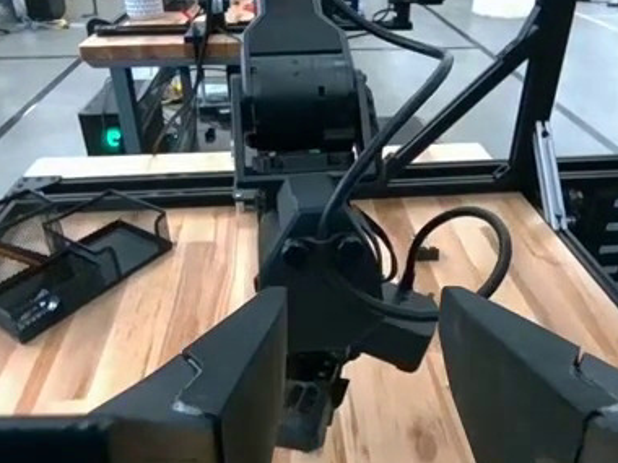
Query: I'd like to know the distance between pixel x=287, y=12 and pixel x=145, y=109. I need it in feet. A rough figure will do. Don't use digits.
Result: Six feet.
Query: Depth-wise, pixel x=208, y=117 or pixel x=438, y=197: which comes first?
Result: Pixel x=438, y=197.
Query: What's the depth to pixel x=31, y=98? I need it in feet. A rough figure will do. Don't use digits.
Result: Twelve feet.
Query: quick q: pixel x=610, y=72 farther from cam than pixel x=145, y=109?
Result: Yes.
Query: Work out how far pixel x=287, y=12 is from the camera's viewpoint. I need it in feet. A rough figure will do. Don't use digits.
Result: One foot.
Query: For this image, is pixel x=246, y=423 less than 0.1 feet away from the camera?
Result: No.
